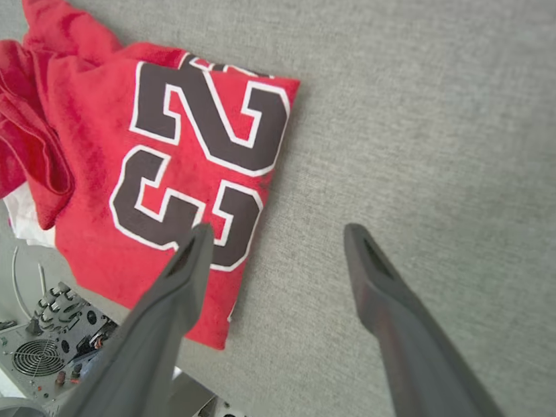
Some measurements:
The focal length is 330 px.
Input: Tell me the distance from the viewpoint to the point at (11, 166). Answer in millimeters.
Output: 208
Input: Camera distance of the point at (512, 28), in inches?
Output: 4.9
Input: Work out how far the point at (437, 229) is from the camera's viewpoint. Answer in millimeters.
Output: 141
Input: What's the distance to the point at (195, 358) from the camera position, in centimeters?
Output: 22.0
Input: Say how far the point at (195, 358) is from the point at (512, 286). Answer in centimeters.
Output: 18.8
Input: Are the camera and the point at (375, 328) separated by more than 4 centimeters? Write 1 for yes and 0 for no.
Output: 1
